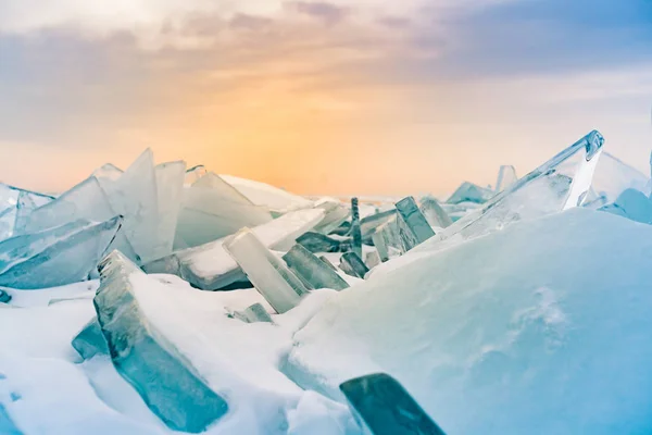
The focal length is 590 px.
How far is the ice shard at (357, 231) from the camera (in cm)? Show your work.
Endpoints: (355, 197), (357, 255)
Real size ≈ 26.9 cm
Size in the image = √((357 − 355)² + (255 − 197)²) = 58 px
Distance = focal length × real size / size in the image = 590 × 26.9 / 58 = 273.6 cm
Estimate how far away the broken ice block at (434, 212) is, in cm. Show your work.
Endpoints: (423, 197), (445, 228)
Real size ≈ 19.7 cm
Size in the image = √((445 − 423)² + (228 − 197)²) = 38 px
Distance = focal length × real size / size in the image = 590 × 19.7 / 38 = 305.9 cm
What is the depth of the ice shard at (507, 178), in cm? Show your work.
Endpoints: (502, 165), (502, 191)
Real size ≈ 20.8 cm
Size in the image = 191 − 165 = 26 px
Distance = focal length × real size / size in the image = 590 × 20.8 / 26 = 472.0 cm
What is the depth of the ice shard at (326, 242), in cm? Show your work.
Endpoints: (296, 239), (349, 249)
Real size ≈ 25.8 cm
Size in the image = √((349 − 296)² + (249 − 239)²) = 54 px
Distance = focal length × real size / size in the image = 590 × 25.8 / 54 = 281.9 cm
